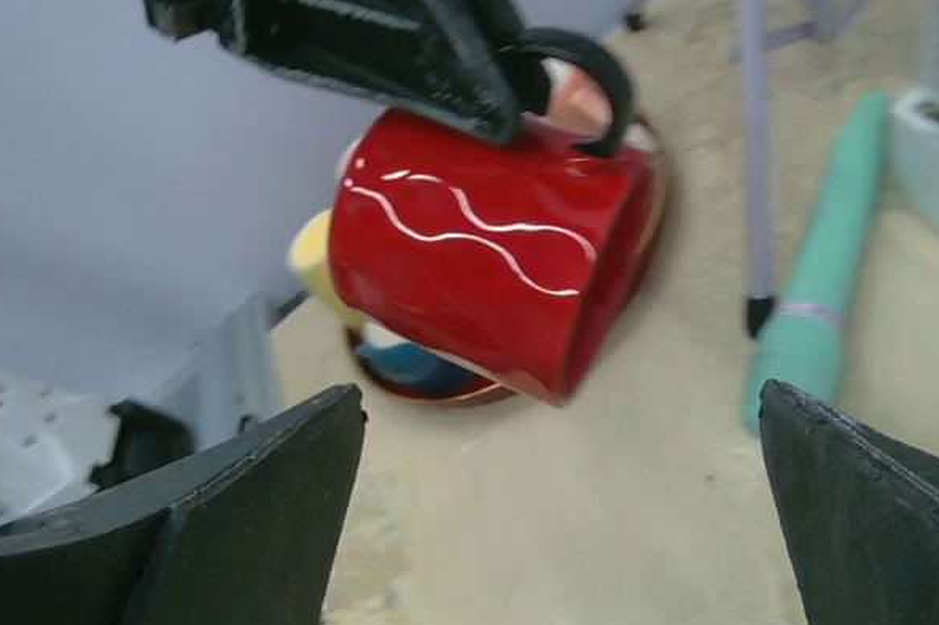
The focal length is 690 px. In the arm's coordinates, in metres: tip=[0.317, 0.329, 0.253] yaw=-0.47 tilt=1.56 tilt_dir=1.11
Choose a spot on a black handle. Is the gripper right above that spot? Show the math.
Black handle: pixel (618, 88)
Spot straight below the gripper: below the picture
Gap right in the picture ≈ 0.032 m
Gap up in the picture ≈ 0.083 m
Picture right, in the arm's axes = (cos(yaw), sin(yaw)) = (cos(-0.47), sin(-0.47)) = (0.892, -0.453)
Picture up, in the arm's axes = (-sin(yaw), cos(yaw)) = (0.453, 0.892)
Move = gap right × picture right + gap up × picture up = 0.032 × (0.892, -0.453) + 0.083 × (0.453, 0.892) = (0.066, 0.060) m
Target = tip + move = (0.317, 0.329) + (0.066, 0.060) = (0.383, 0.389) m
Distance to move = √(0.066² + 0.060²) = 0.089 m
Lined up (within 0.02 m)? 0.089 ≥ 0.02, so no
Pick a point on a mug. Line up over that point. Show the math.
Mug: pixel (490, 264)
Spot straight below the gripper: below the picture
Gap right in the picture ≈ -0.019 m
Gap up in the picture ≈ 0.060 m
Picture right, in the arm's axes = (cos(yaw), sin(yaw)) = (cos(-0.47), sin(-0.47)) = (0.892, -0.453)
Picture up, in the arm's axes = (-sin(yaw), cos(yaw)) = (0.453, 0.892)
Move = gap right × picture right + gap up × picture up = -0.019 × (0.892, -0.453) + 0.060 × (0.453, 0.892) = (0.010, 0.062) m
Target = tip + move = (0.317, 0.329) + (0.010, 0.062) = (0.327, 0.391) m
Distance to move = √(0.010² + 0.062²) = 0.063 m
Already lined up (within 0.02 m)? 0.063 ≥ 0.02, so no
